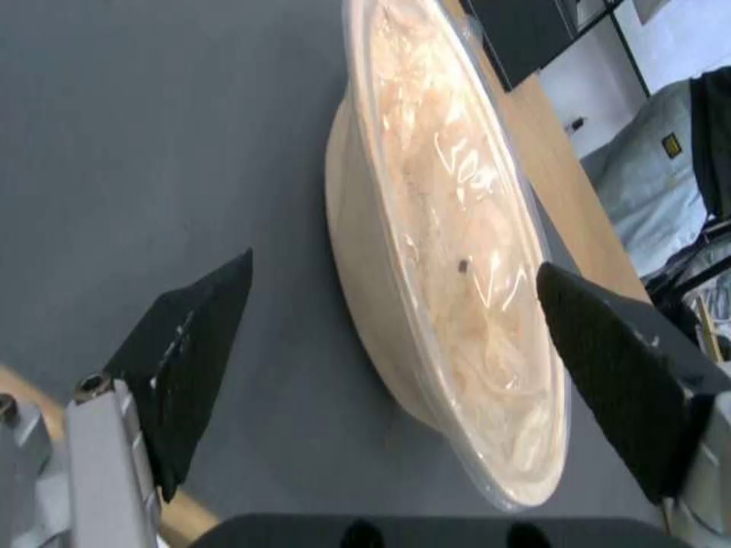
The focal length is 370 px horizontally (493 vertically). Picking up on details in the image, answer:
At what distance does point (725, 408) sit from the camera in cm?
6.9

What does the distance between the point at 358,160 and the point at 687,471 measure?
124 mm

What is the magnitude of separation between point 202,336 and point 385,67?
0.507 ft

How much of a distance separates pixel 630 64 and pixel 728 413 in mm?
3015

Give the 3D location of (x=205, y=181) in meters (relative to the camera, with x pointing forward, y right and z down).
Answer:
(0.169, -0.072, -0.032)

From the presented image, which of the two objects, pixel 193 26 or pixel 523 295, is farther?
pixel 523 295

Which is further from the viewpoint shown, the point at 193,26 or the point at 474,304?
the point at 474,304

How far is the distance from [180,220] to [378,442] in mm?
127

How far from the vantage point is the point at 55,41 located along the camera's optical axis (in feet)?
0.464

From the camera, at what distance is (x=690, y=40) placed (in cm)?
214.6

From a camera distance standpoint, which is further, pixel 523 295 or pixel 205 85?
pixel 523 295

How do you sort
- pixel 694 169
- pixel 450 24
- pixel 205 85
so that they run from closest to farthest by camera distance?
1. pixel 205 85
2. pixel 450 24
3. pixel 694 169

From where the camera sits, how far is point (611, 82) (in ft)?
8.059

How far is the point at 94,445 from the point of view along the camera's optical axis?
0.209 ft

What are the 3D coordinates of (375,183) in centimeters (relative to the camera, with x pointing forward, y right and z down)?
(13.3, 0.4, -2.5)

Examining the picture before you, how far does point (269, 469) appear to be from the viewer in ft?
0.511

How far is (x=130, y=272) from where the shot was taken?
14.0 cm

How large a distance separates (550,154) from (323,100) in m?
0.494

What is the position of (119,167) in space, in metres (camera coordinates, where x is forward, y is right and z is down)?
(0.146, -0.097, -0.032)

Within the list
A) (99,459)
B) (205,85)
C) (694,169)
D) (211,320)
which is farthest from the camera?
(694,169)

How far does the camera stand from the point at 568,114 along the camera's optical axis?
8.686 feet

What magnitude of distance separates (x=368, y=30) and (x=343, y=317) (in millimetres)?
105

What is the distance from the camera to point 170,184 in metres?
0.158
